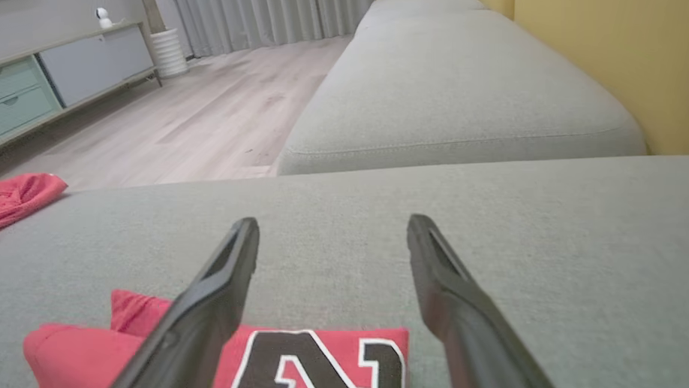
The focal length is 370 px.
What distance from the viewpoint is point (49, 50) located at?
194.3 cm

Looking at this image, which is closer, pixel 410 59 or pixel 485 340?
pixel 485 340

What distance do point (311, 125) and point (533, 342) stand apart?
1.676 ft

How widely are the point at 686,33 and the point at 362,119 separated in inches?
17.05

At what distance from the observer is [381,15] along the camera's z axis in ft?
5.398

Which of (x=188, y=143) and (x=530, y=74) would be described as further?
(x=188, y=143)

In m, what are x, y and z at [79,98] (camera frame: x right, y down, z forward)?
(-1.598, -0.578, 2.132)

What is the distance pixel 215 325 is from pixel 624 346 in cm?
22.1

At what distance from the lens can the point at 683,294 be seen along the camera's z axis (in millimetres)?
220

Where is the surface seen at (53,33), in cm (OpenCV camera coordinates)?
(-187.8, -103.8, 226.0)

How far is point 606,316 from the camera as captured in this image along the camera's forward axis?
0.214 m

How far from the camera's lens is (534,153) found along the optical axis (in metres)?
0.519

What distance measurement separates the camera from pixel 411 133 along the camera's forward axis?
22.21 inches

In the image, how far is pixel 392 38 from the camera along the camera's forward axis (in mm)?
1065

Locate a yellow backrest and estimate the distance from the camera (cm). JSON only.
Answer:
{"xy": [673, 10], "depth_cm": 48.5}

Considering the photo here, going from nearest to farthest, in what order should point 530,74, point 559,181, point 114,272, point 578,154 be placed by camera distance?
1. point 114,272
2. point 559,181
3. point 578,154
4. point 530,74

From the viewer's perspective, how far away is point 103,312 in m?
0.271

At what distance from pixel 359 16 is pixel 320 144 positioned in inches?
127.81
